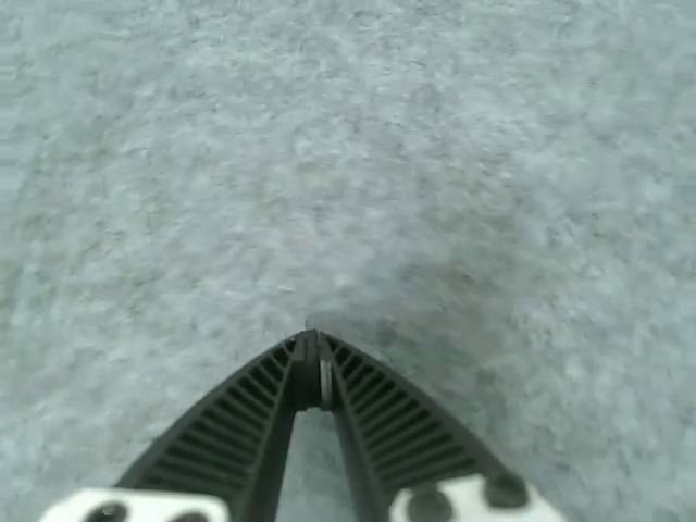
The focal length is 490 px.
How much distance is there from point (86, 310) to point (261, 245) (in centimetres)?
6.0

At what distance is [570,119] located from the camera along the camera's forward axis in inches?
7.89

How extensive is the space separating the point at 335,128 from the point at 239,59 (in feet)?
0.170

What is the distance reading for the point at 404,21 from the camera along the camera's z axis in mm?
216

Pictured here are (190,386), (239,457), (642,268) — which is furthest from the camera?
(642,268)

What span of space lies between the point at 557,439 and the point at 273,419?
0.101m

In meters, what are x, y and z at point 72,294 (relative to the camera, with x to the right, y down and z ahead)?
(-0.090, 0.011, 0.162)

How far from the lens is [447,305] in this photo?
168 millimetres

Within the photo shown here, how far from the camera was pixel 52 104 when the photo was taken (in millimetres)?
188

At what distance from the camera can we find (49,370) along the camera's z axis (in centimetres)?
15.3

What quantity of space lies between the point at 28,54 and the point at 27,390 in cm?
13.5

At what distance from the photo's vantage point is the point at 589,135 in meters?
0.198

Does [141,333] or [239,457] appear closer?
[239,457]

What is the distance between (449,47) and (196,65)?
106 millimetres

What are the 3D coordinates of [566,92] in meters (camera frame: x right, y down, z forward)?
(0.092, -0.070, 0.205)

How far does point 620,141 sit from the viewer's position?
0.648 ft

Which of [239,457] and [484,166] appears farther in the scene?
[484,166]

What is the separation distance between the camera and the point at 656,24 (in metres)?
0.224

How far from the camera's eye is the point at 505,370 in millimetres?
161

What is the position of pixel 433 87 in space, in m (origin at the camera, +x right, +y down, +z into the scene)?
(0.036, -0.072, 0.202)

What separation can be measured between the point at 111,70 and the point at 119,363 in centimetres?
11.7

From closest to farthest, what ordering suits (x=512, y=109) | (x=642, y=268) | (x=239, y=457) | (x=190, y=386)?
(x=239, y=457) < (x=190, y=386) < (x=642, y=268) < (x=512, y=109)

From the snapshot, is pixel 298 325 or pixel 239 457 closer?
pixel 239 457
